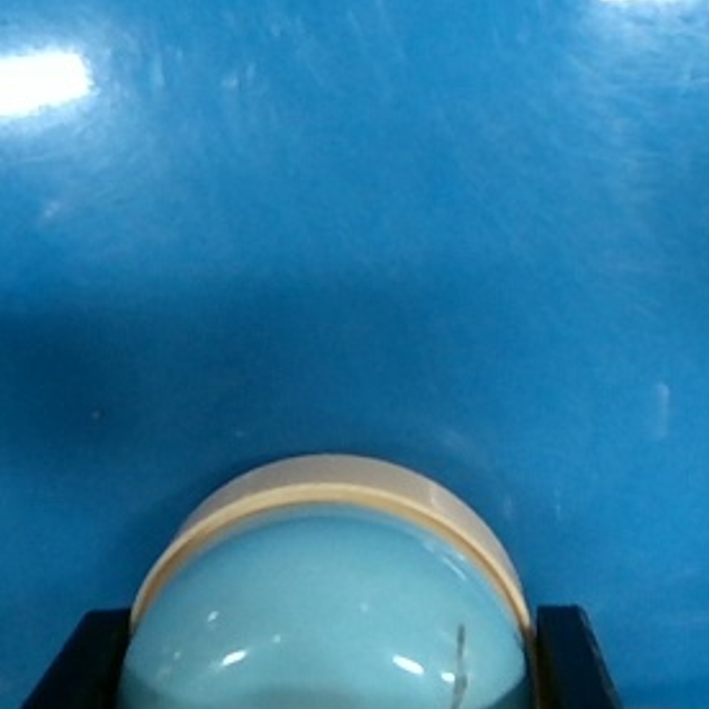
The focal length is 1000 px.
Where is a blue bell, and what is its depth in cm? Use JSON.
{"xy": [330, 682], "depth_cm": 12.3}
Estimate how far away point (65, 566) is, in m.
0.177
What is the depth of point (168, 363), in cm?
16.9
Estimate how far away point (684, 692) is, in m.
0.170
